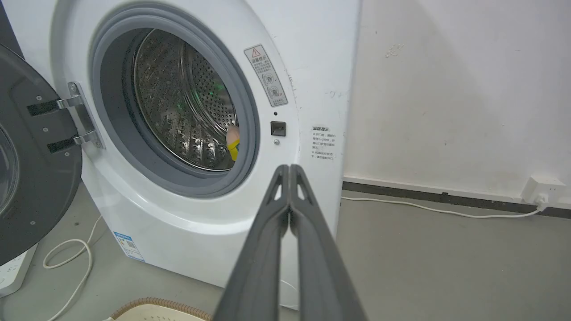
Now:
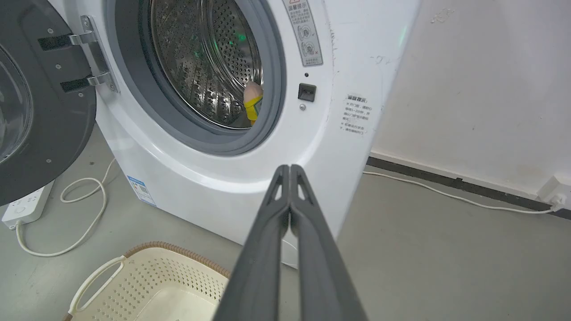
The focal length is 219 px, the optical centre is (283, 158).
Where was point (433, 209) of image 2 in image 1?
[426, 226]
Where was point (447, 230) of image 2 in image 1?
[443, 246]
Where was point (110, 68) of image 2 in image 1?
[96, 127]
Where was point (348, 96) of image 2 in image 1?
[313, 127]
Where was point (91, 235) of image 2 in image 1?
[76, 300]
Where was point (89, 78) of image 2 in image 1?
[75, 138]
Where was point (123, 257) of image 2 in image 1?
[110, 318]
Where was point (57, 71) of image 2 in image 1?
[44, 133]
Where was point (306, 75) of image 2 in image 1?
[275, 113]
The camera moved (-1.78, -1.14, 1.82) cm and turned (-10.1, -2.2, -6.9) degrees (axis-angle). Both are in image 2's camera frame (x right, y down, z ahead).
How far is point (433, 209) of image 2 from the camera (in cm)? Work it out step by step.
Same point in image 1: (426, 226)
Lens distortion: small
With the camera's turn undone = (426, 226) rotated by (10.1, 2.2, 6.9) degrees = (425, 203)
Parallax in x = 425 - 433 = -8 px, too small to triangulate
Depth by eye: about 74.5 cm
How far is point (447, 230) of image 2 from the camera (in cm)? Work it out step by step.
Same point in image 1: (443, 246)
Lens distortion: small
With the camera's turn undone = (443, 246) rotated by (10.1, 2.2, 6.9) degrees = (437, 224)
Parallax in x = 437 - 447 = -10 px
Pixels from centre = 437 - 283 = 154 px
Depth = (focal length * move right - pixels from centre * move ahead) / parallax = (219 * (-1.78) - 154 * 1.82) / (-10) = (-389.82 - 280.28) / (-10) = -670.1 / (-10) = 67.0 cm
